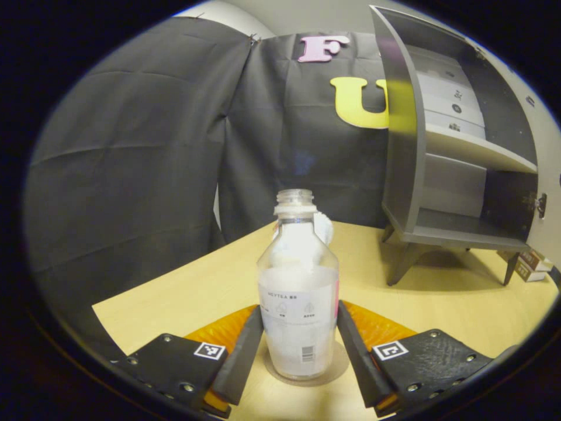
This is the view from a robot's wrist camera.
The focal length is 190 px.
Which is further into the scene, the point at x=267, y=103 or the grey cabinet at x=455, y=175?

the point at x=267, y=103

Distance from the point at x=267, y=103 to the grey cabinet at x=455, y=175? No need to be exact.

95 centimetres

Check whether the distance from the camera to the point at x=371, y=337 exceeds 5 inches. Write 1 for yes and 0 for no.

0

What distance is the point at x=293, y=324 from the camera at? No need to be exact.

10 centimetres

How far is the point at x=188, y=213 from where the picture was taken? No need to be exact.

86 centimetres

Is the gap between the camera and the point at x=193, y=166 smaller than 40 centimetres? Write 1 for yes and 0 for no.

0

